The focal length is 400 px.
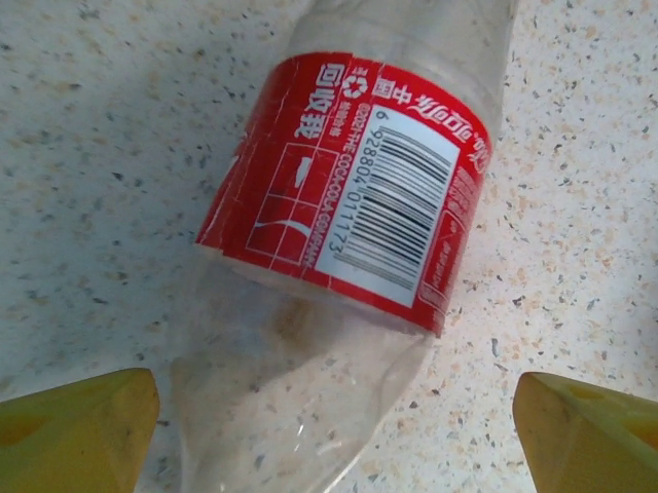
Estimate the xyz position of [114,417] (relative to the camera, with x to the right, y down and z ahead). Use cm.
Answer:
(-4.2, 3.3, 7.7)

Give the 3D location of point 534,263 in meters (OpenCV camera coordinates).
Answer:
(0.074, 0.006, 0.144)

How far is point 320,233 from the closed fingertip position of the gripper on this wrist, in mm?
42

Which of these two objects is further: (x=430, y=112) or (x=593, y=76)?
(x=593, y=76)

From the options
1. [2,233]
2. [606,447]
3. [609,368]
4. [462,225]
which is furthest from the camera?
[609,368]

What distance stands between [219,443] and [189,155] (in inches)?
3.57

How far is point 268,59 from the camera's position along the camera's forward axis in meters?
0.140

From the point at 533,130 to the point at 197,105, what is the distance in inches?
4.86

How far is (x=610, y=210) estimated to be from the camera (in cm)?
15.2

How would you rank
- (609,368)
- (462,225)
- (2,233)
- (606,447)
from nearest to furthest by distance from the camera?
(606,447) → (462,225) → (2,233) → (609,368)

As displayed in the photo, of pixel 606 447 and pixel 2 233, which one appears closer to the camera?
pixel 606 447

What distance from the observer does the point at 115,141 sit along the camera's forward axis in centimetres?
12.8

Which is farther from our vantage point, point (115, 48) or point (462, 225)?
point (115, 48)

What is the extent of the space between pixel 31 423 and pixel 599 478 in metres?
0.097

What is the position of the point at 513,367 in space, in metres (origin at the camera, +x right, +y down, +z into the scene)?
(0.064, 0.042, 0.138)

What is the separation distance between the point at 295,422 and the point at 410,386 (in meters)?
0.039

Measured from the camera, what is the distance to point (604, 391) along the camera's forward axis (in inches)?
3.06

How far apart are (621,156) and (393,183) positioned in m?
0.133

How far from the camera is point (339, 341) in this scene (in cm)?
12.9

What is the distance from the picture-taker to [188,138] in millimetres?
131

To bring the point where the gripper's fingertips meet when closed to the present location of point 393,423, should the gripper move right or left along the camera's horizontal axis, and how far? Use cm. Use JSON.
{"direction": "right", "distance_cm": 2.0}

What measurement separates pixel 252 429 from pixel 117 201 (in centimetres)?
8.2

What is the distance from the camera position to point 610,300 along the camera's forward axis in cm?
14.7

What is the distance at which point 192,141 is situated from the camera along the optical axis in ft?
0.431

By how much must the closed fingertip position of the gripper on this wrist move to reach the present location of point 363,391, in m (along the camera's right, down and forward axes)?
(0.010, 0.013, 0.035)

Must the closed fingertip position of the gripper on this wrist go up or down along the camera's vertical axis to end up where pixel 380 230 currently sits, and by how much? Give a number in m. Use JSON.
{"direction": "up", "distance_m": 0.037}

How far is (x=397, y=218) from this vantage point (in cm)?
7.5
